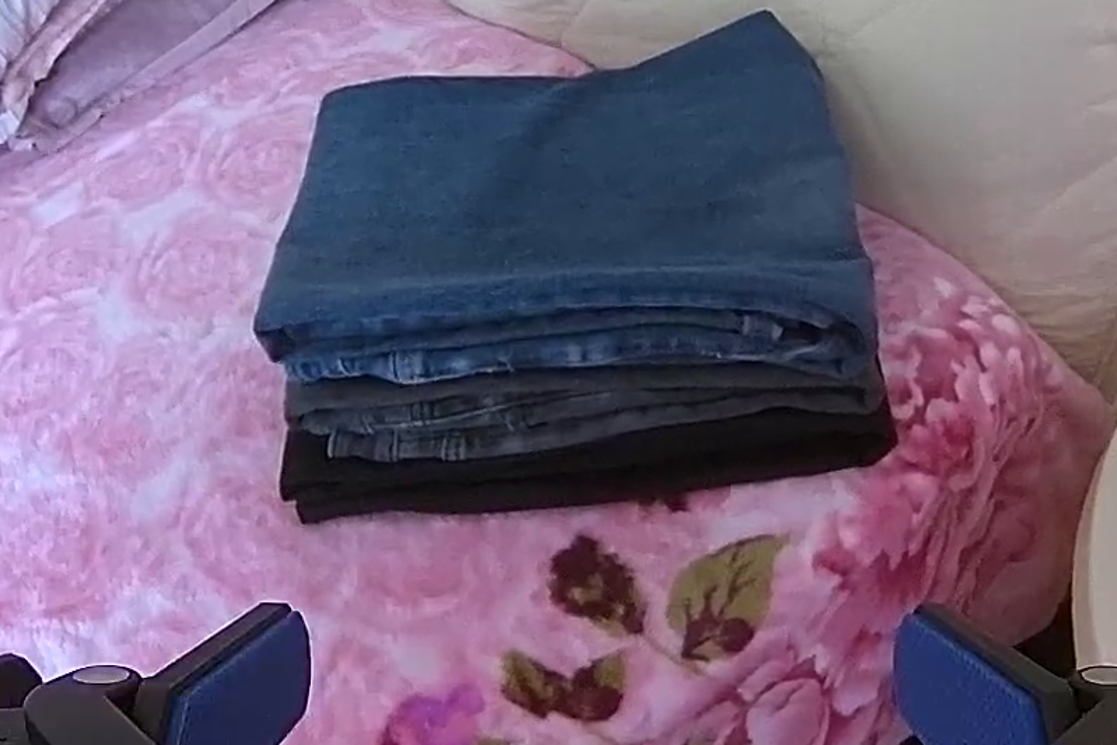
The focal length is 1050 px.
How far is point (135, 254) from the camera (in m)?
0.787
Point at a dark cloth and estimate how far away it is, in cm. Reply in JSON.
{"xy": [676, 461], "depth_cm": 52.1}
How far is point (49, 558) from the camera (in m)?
0.585
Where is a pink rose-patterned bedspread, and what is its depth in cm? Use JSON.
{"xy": [23, 430], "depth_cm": 67.0}
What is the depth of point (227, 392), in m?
0.657
